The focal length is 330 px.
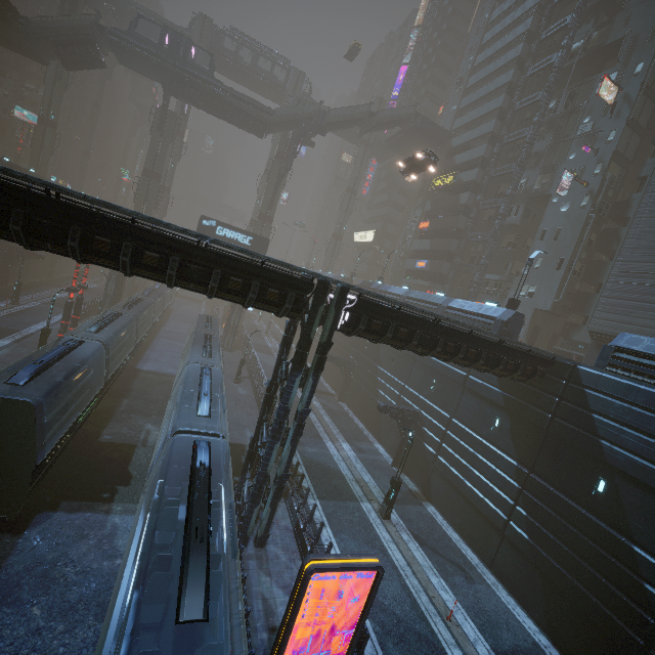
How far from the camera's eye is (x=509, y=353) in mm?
16000

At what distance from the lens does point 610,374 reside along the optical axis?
1520 centimetres

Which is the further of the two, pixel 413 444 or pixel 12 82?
pixel 12 82

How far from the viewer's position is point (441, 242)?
4381 centimetres

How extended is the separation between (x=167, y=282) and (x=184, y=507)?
25.1ft

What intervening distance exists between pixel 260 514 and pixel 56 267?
57846mm

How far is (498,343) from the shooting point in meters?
15.6

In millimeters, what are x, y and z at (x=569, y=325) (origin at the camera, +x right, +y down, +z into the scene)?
(22668, -144, 30672)

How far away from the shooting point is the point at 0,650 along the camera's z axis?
9.51 meters

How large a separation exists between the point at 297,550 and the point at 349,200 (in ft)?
196

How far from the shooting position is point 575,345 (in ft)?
98.9

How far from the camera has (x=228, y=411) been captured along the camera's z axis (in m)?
26.0

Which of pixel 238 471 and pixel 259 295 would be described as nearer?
pixel 259 295

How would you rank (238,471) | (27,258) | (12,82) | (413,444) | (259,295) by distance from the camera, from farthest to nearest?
(12,82) → (27,258) → (413,444) → (238,471) → (259,295)

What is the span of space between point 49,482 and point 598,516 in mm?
25123

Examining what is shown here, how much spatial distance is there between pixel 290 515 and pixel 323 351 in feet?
31.1

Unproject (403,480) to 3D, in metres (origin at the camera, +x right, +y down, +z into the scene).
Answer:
(5.65, 11.34, 24.27)

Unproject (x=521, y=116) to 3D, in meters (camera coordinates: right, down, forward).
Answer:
(24.08, -26.24, 40.66)

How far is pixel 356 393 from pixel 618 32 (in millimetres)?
43962

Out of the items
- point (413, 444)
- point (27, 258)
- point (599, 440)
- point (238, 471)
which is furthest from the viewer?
point (27, 258)

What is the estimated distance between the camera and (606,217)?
31.1m

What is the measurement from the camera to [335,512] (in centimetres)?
1836
